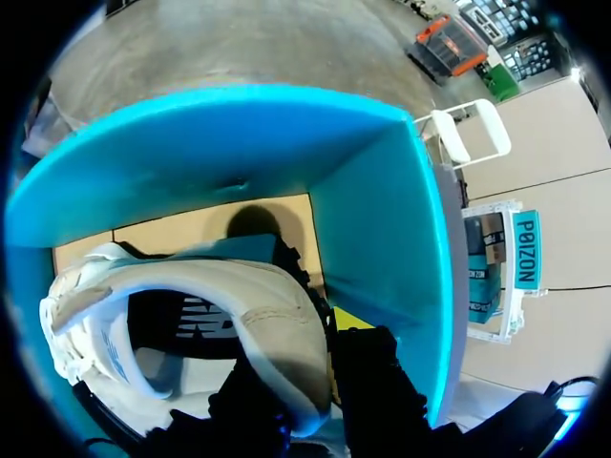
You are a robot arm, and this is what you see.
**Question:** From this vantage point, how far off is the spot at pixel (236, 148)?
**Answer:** 3.2 inches

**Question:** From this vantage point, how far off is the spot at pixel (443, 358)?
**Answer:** 2.9 inches

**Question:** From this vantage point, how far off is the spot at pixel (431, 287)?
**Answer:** 3.1 inches

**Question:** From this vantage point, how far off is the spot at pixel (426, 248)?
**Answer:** 3.2 inches

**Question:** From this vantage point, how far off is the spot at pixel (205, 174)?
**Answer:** 3.8 inches

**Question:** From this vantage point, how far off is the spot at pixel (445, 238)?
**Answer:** 3.0 inches

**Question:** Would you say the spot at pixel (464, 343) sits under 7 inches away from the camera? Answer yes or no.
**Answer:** no

